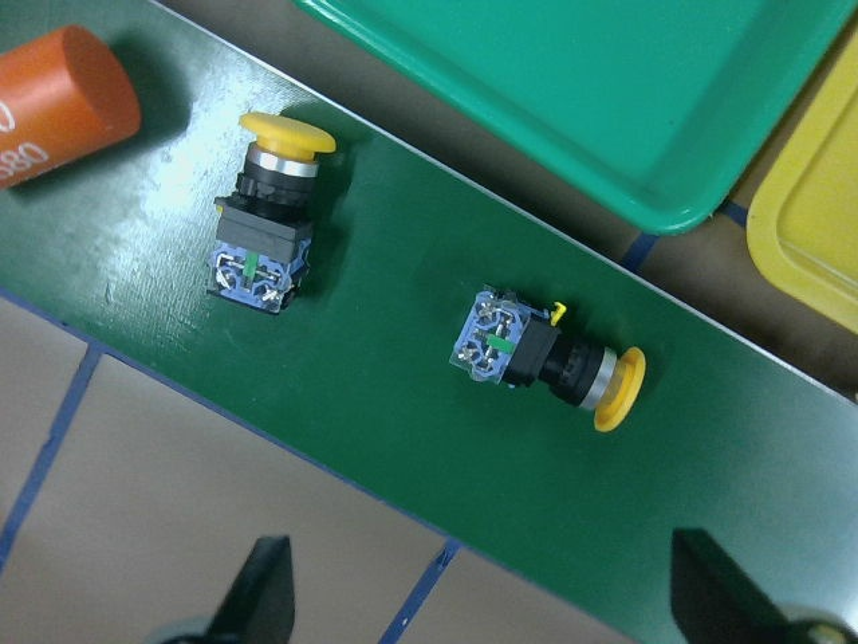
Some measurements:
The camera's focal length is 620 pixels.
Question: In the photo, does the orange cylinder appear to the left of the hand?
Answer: yes

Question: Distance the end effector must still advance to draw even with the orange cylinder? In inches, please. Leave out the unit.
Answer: 3.9

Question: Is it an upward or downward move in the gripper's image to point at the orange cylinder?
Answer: up

